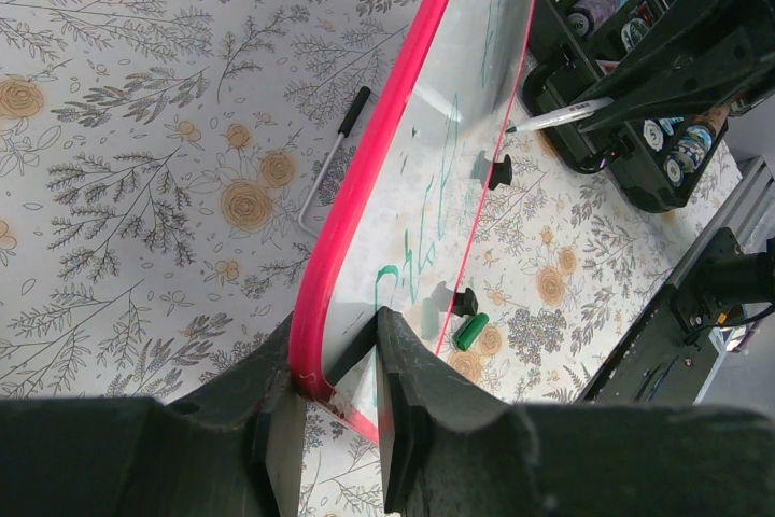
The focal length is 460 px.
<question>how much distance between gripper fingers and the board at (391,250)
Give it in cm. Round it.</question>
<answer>3 centimetres in a straight line.</answer>
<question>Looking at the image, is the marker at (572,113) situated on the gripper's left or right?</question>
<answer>Going by the photo, right.</answer>
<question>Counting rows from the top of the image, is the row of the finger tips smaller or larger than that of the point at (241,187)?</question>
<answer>The row number is larger for the finger tips.</answer>
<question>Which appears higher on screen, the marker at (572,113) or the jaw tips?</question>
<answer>In the frame, the marker at (572,113) appears higher than the jaw tips.</answer>
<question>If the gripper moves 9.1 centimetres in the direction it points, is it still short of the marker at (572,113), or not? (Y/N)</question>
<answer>Y.</answer>
